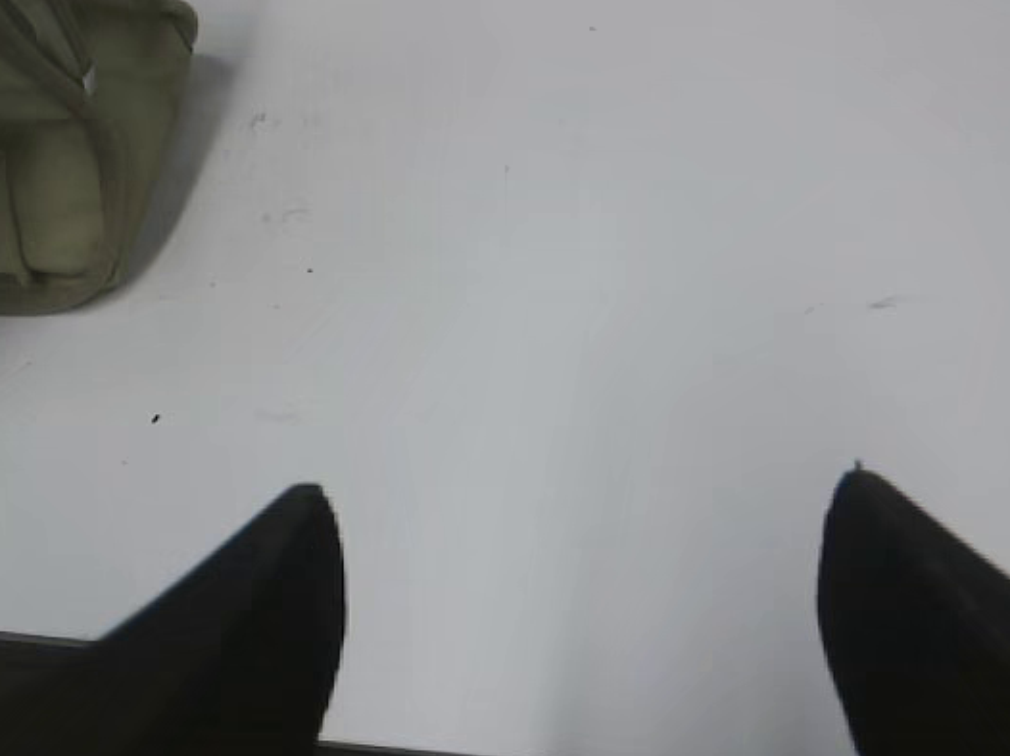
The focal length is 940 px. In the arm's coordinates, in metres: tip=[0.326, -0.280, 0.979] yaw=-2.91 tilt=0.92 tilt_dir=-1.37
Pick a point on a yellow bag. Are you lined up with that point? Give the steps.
Yellow bag: at (62, 148)
Spot straight below the gripper: (546, 750)
Error right in the image: about -0.186 m
Error up in the image: about 0.211 m
Image right, in the arm's axes = (cos(yaw), sin(yaw)) = (cos(-2.91), sin(-2.91)) = (-0.973, -0.230)
Image up, in the arm's axes = (-sin(yaw), cos(yaw)) = (0.230, -0.973)
Move = error right * image right + error up * image up = -0.186 * (-0.973, -0.230) + 0.211 * (0.230, -0.973) = (0.230, -0.163) m
Goal = tip + move = (0.326, -0.280) + (0.230, -0.163) = (0.556, -0.443) m
Length of the move = sqrt(0.230^2 + (-0.163)^2) = 0.282 m
Lined up (within 0.02 m)? 0.282 >= 0.02, so no
